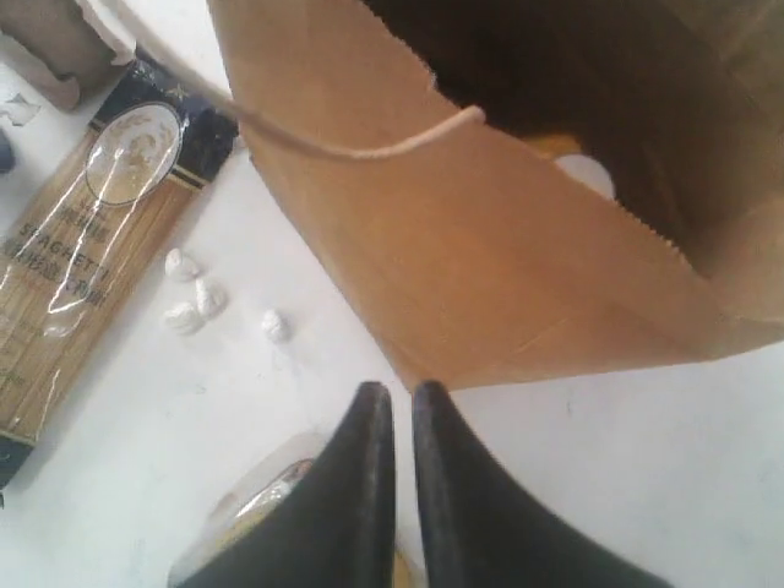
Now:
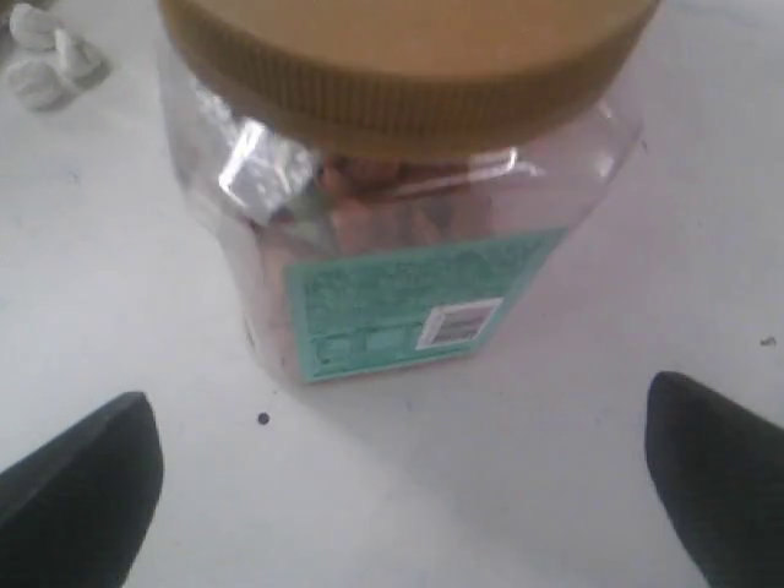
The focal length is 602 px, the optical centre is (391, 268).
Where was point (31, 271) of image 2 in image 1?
[176, 461]
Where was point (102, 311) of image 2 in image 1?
[216, 494]
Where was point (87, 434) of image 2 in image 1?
on the gripper
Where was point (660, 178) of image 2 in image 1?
[579, 437]
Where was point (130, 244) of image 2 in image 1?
[234, 448]
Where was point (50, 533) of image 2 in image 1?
on the gripper
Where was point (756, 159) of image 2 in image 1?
[649, 430]
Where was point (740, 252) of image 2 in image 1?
[612, 501]
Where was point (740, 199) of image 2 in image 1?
[627, 460]
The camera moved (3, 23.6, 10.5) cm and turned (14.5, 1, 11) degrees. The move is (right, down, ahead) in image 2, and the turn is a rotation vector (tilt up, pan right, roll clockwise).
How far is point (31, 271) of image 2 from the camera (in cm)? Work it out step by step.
Same point in image 1: (176, 461)
Lens distortion: small
Without the rotation = (176, 461) rotated by (-14.5, -1, -11) degrees = (197, 696)
Disparity in y = 696 - 271 = 425 px
Pixels from centre = 696 - 268 = 428 px
Depth = (focal length * move down - pixels from centre * move ahead) / disparity = (602 * 23.6 - 428 * 10.5) / 425 = (14207.2 - 4494) / 425 = 9713.2 / 425 = 22.9 cm
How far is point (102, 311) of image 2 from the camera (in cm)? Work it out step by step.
Same point in image 1: (216, 494)
Lens distortion: small
Without the rotation = (216, 494) rotated by (-14.5, -1, -11) degrees = (247, 729)
Disparity in y = 729 - 311 = 418 px
Pixels from centre = 729 - 268 = 461 px
Depth = (focal length * move down - pixels from centre * move ahead) / disparity = (602 * 23.6 - 461 * 10.5) / 418 = (14207.2 - 4840.5) / 418 = 9366.7 / 418 = 22.4 cm
